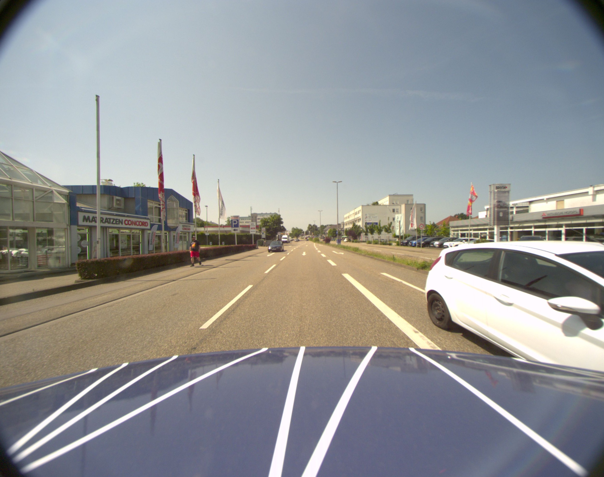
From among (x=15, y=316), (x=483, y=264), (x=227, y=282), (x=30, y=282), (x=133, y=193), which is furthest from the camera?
(x=133, y=193)

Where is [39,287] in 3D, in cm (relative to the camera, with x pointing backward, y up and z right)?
(-816, -177, -1017)

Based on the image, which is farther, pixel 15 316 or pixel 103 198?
pixel 103 198

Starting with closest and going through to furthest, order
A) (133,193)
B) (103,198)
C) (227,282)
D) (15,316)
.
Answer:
(15,316)
(227,282)
(103,198)
(133,193)

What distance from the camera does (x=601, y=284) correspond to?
2.36 m

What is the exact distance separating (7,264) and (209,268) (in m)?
10.3

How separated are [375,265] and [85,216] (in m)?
19.0

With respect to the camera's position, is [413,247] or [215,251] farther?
[413,247]

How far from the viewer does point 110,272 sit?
8258 millimetres

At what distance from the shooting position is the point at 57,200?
478 inches

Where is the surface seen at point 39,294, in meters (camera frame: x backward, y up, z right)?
(-6.91, -1.74, -8.59)

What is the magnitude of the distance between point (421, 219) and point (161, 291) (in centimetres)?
8760

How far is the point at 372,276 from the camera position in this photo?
8927mm

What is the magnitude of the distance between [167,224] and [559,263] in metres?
27.4

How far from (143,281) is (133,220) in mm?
12413

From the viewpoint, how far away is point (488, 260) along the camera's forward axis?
278 centimetres

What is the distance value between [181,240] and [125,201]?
29.2 ft

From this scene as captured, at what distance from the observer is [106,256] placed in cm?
1607

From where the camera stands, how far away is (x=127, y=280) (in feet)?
29.0

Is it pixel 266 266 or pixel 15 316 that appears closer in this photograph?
pixel 15 316

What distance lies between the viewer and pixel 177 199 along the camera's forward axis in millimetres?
25330

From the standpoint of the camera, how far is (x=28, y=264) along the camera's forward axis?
11.5 metres

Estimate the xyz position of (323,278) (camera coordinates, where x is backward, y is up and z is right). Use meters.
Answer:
(-8.82, -1.55, 0.84)
